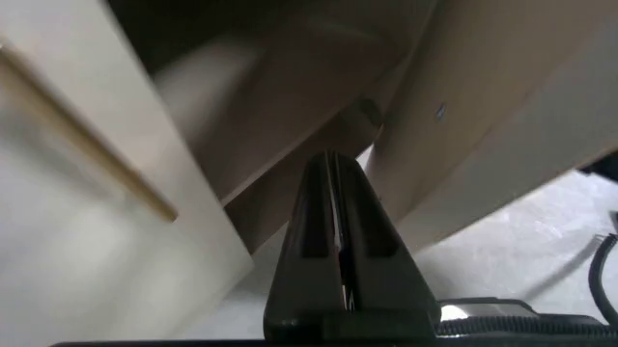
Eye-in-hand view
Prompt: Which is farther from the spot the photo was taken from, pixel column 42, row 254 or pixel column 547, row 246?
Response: The farther one is pixel column 547, row 246.

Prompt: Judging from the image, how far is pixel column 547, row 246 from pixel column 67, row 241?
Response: About 97.8 cm apart.

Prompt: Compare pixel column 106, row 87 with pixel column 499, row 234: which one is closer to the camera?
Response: I'd say pixel column 106, row 87.

